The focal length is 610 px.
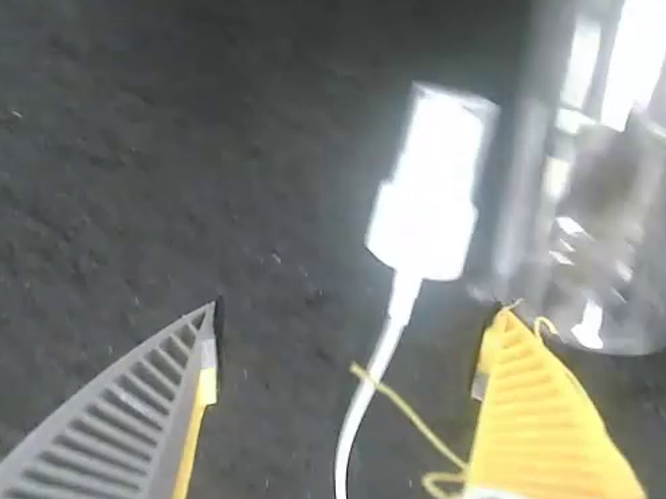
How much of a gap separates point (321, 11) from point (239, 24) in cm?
2.0

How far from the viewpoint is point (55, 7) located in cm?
14.0

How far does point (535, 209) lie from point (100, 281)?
0.389 ft

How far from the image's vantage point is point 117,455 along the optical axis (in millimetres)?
88

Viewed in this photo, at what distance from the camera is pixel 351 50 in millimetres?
146

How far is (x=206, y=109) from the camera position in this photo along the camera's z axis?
0.494 feet

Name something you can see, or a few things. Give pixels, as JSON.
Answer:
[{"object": "clear bottle", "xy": [625, 150]}]

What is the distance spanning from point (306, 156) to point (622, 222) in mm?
81

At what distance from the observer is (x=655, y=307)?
171 millimetres

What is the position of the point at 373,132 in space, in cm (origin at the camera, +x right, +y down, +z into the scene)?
(1.0, -3.0, 15.4)

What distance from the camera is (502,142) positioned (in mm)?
155

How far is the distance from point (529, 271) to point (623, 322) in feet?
0.10

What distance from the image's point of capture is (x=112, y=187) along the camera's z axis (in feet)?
0.52

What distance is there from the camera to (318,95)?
150mm

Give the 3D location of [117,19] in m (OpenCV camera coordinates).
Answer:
(-0.051, -0.055, 0.141)
